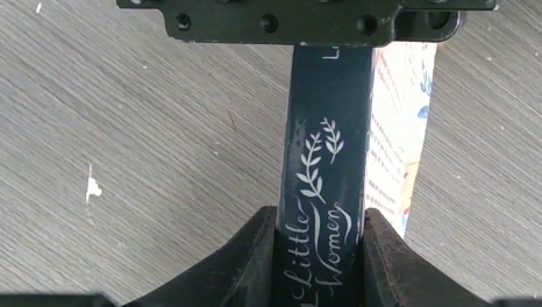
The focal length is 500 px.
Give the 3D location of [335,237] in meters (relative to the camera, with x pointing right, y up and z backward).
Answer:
(0.015, -0.019, -0.114)

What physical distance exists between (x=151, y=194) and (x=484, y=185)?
227mm

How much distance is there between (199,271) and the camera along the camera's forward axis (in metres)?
0.094

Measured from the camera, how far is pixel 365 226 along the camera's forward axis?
121 mm

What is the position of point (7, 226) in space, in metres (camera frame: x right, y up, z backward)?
(-0.152, -0.042, -0.309)

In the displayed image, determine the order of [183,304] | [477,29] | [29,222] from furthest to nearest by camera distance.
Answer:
[477,29]
[29,222]
[183,304]

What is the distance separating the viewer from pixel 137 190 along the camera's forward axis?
1.053ft

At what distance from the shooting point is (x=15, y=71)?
0.327 meters

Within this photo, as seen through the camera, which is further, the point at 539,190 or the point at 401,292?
the point at 539,190

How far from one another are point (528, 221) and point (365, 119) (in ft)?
0.947

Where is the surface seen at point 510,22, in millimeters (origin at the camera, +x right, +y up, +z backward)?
(187, 103, -375)

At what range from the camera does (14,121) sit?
321 millimetres

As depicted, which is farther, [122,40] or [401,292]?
[122,40]

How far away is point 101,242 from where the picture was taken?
31.3cm

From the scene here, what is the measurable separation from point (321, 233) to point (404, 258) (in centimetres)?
2.3

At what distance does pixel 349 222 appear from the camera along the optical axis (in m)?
0.114

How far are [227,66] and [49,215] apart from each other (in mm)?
143

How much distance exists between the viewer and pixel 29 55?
0.330m

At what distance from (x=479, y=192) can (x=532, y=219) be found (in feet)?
0.146

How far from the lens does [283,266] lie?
114 millimetres

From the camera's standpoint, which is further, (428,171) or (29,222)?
(428,171)

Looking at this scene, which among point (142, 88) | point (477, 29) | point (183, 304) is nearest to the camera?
point (183, 304)

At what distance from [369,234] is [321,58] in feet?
0.137
